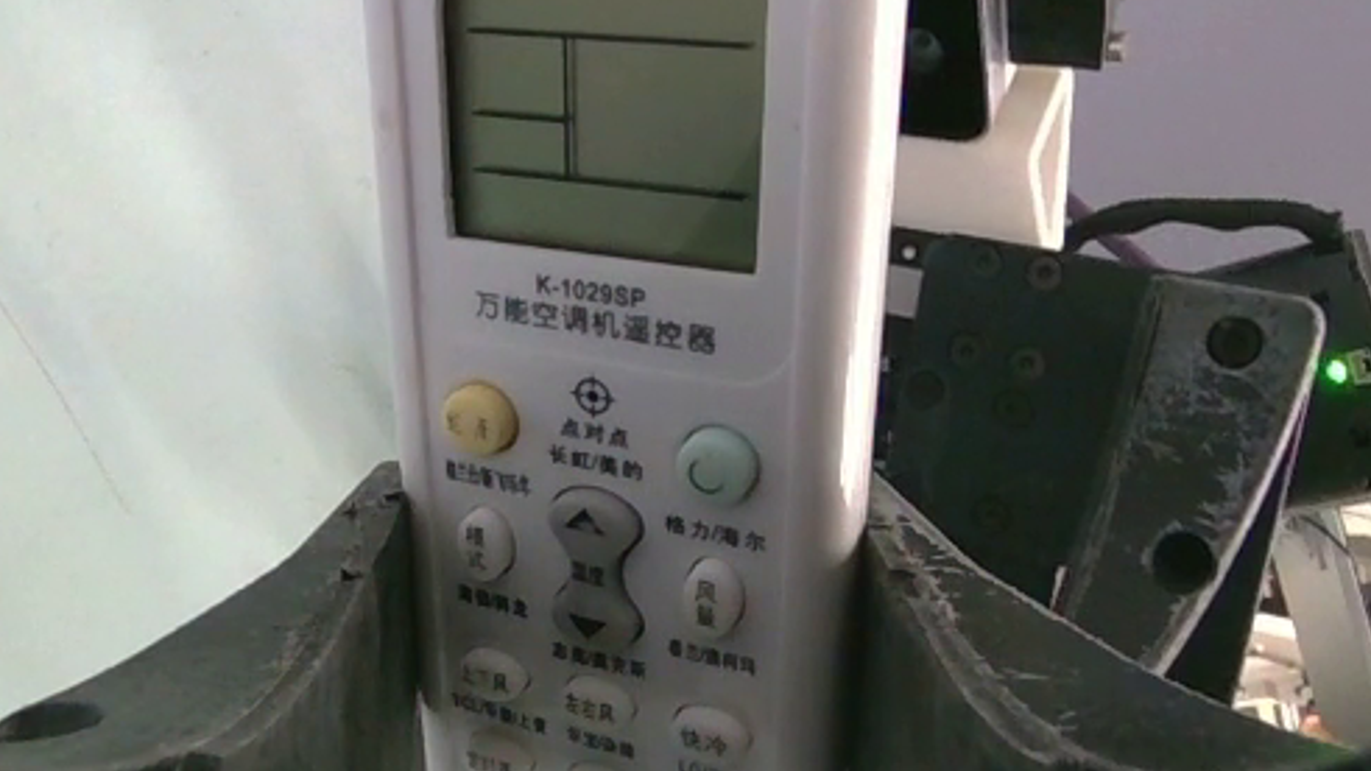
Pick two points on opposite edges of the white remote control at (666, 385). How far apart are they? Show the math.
Actual size ≈ 4.6 cm
Endpoints: (397, 385), (872, 385)
Size in pixels = 872 - 397 = 475 px
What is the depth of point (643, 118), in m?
0.102
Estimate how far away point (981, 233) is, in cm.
22.2
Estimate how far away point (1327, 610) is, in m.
1.079
